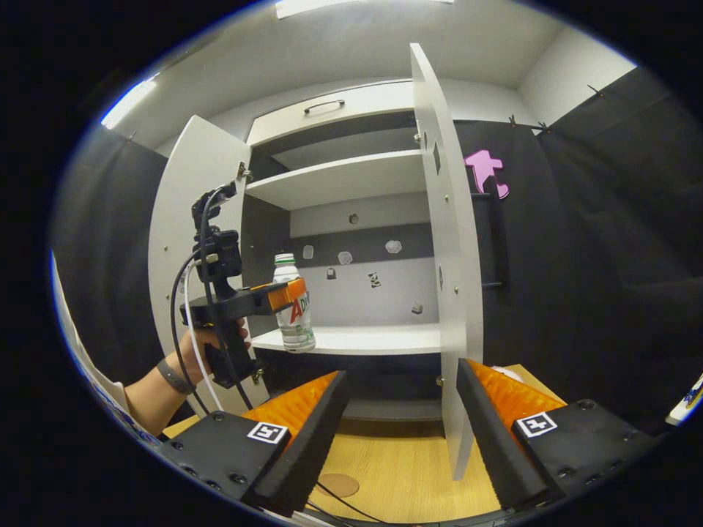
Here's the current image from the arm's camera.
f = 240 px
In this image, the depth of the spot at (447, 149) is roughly 183mm.
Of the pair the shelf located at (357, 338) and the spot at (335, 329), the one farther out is the spot at (335, 329).
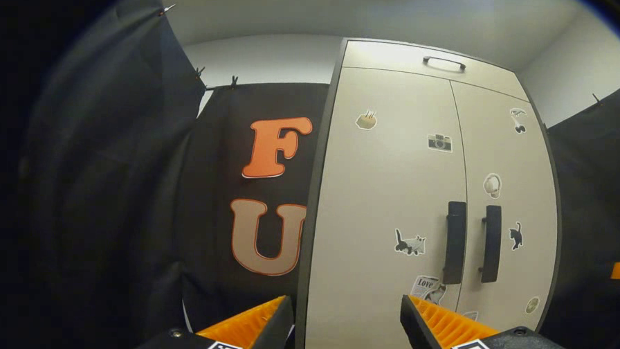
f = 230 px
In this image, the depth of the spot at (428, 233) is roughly 292mm.
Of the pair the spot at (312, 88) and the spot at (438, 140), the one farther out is the spot at (312, 88).
